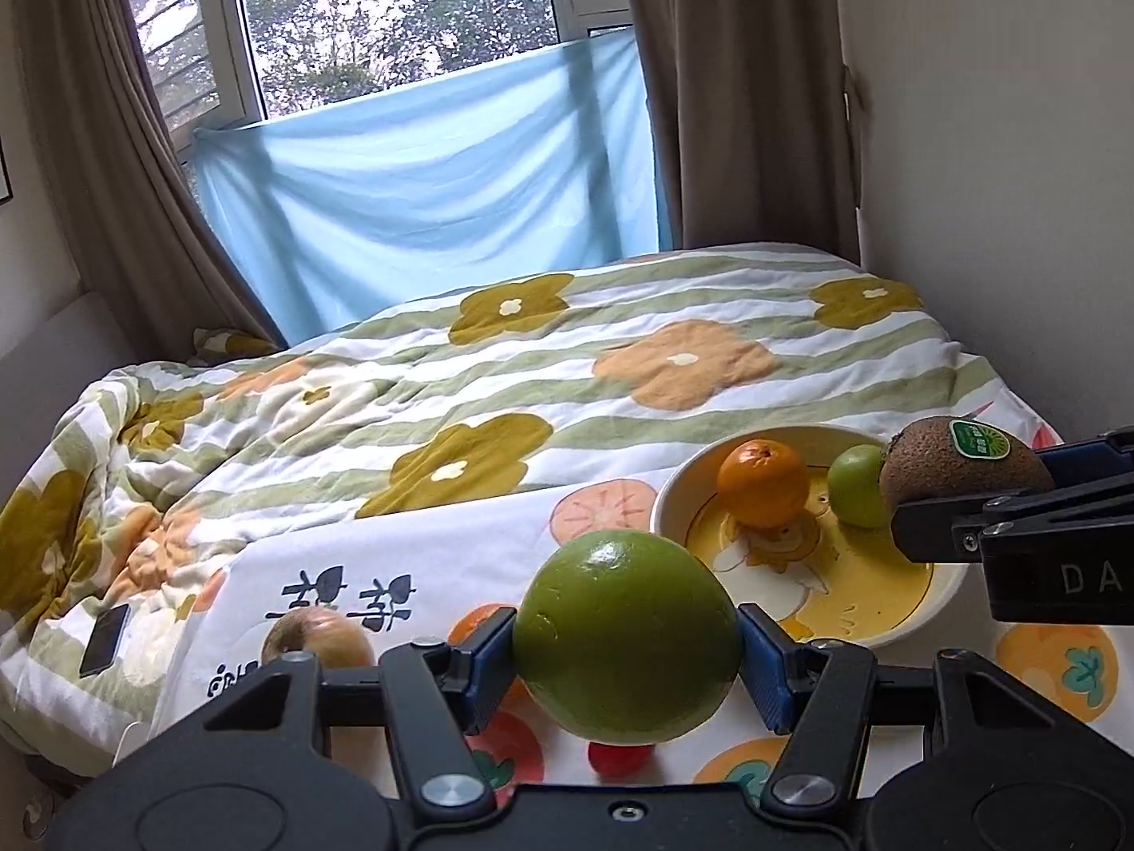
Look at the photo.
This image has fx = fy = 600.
If something struck the small green apple near (859, 486) on its right as seen in the photo, would the small green apple near (859, 486) move toward the edge or the middle of the frame?
Answer:
the middle
A hand reaching in from which edge of the photo is more likely to knock the small green apple near (859, 486), left or right?
Answer:
right
